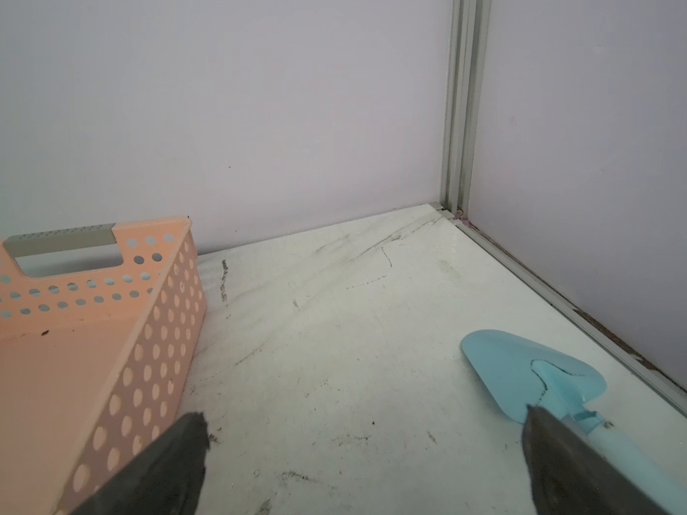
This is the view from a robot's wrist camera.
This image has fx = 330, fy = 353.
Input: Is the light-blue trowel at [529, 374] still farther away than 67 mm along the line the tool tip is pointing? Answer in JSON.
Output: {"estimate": true}
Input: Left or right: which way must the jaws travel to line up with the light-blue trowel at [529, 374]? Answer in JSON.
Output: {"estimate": "right"}
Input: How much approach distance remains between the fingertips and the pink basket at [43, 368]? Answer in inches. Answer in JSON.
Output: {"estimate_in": 5.1}
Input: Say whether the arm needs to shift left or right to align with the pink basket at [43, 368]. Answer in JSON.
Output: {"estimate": "left"}
